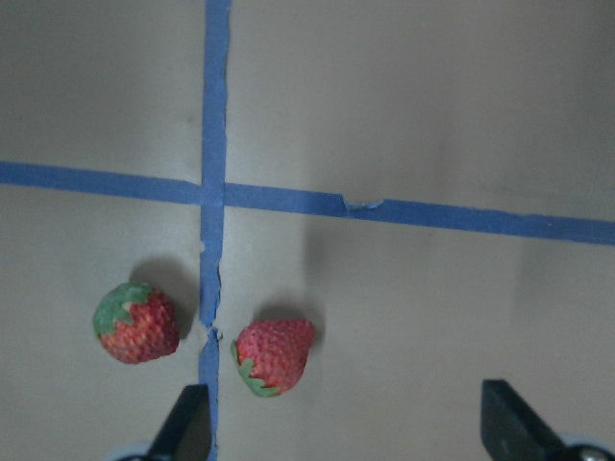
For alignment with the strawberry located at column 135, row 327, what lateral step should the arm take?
The left-right offset of the strawberry located at column 135, row 327 with respect to the end effector is 3.2 in to the left.
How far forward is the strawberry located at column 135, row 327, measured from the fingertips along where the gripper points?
Measured along the approach axis, the fingertips are short of the strawberry located at column 135, row 327 by 0.6 in.
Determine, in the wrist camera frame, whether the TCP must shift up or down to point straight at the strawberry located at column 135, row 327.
In the gripper's camera frame, the direction toward the strawberry located at column 135, row 327 is up.
